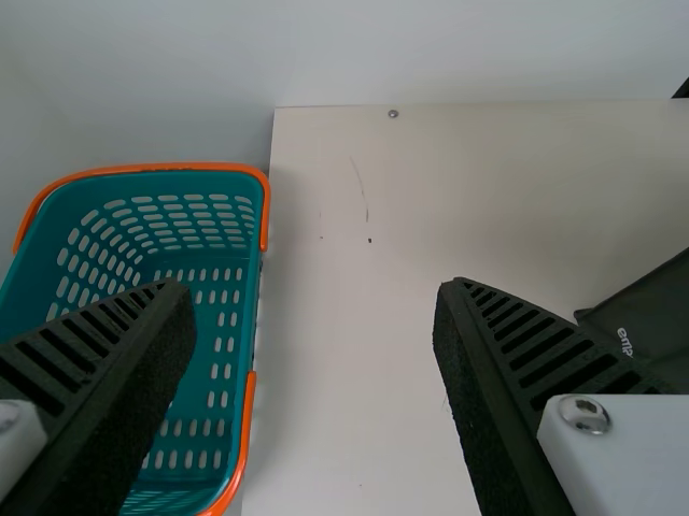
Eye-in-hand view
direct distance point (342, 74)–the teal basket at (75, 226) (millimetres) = 391
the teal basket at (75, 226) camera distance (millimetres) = 510
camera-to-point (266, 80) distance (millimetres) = 568
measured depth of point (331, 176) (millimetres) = 549
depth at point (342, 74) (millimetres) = 562
